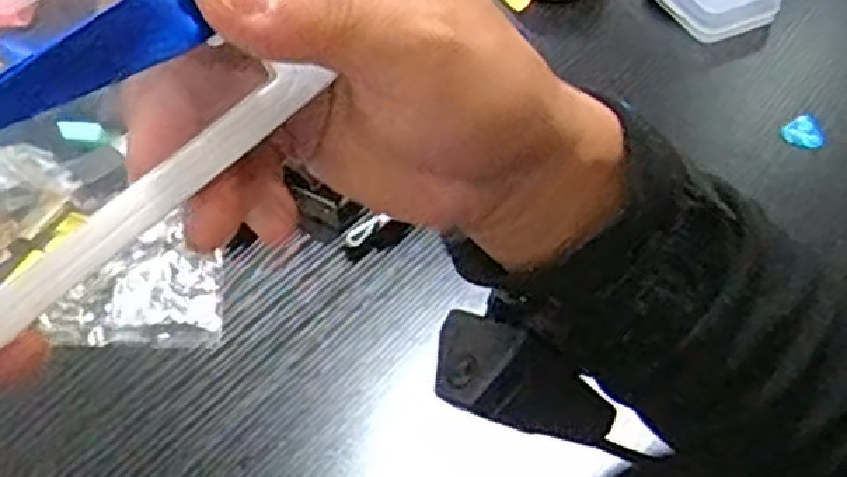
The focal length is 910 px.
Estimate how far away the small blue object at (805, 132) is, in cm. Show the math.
Edge pixels: (779, 132), (824, 132)
True span ≈ 2.9 cm
Span in pixels = 824 - 779 = 45 px
Depth = focal length · true span / span in pixels = 910 · 2.9 / 45 = 58.6 cm
